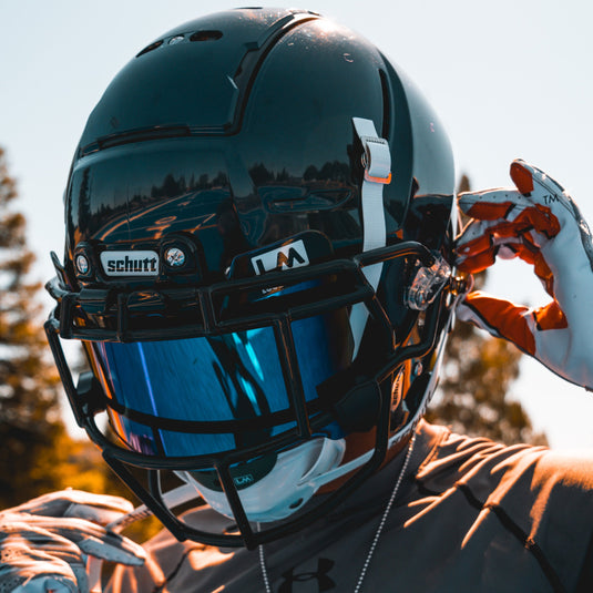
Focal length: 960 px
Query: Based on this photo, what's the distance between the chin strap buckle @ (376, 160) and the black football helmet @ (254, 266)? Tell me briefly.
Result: About 4.1 inches.
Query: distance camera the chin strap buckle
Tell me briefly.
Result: Roughly 23.8 inches.
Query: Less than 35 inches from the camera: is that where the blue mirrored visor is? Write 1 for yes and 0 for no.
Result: 1
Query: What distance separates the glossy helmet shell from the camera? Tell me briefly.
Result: Roughly 22.9 inches from the viewpoint.
